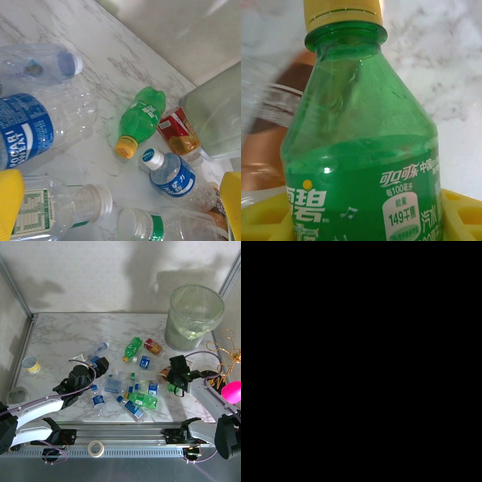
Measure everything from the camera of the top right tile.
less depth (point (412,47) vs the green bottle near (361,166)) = green bottle near (361,166)
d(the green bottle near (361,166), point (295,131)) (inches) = 1
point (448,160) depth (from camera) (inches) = 6
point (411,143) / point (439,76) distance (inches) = 4
